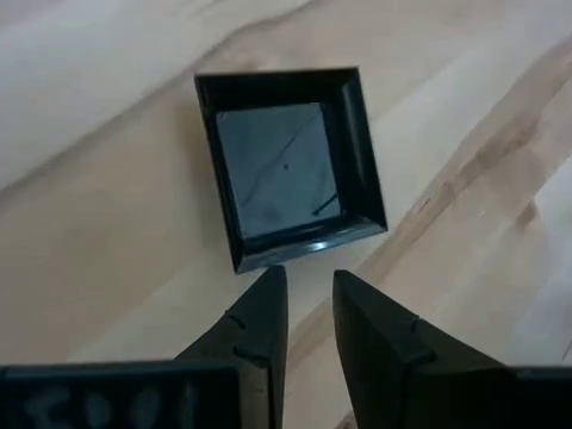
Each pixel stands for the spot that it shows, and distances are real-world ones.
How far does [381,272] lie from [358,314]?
0.087 metres

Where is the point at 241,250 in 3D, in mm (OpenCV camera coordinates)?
(-15, 12, 126)

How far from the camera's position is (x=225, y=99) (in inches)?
4.97

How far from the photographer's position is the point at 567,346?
22.3 centimetres

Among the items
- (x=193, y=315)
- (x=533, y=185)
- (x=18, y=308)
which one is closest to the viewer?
(x=18, y=308)

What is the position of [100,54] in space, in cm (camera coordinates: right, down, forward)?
(-5.8, -5.0, 11.8)

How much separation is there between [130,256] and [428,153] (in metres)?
0.135

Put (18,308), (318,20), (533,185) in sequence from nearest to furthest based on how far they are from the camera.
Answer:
1. (18,308)
2. (318,20)
3. (533,185)

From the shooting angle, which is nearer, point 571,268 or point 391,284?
point 391,284

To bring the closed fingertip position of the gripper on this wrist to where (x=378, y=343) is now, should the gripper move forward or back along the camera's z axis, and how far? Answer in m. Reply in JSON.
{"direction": "back", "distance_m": 0.039}

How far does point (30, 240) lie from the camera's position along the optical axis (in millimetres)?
109

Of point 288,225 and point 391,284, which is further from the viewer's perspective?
point 391,284

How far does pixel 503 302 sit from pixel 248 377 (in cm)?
19.7

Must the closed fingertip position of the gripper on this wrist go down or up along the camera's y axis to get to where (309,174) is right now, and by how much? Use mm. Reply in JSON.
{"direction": "up", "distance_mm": 35}

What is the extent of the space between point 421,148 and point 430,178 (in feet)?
0.047

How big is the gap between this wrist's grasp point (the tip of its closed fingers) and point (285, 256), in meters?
0.022

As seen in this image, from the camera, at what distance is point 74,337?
0.371 feet

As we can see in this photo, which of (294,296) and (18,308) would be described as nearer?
(18,308)

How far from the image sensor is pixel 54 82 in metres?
0.113

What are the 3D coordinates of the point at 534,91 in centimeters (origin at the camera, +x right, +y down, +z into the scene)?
(13.8, -6.9, 21.5)

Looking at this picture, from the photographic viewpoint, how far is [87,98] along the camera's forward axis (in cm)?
11.7

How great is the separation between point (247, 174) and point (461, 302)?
123mm

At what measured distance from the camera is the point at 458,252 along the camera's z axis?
185 mm

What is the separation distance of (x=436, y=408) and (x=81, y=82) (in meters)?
0.124

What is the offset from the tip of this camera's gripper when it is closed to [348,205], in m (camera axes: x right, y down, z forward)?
(0.016, -0.024, 0.042)

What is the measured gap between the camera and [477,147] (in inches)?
7.61

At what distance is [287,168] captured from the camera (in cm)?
14.3
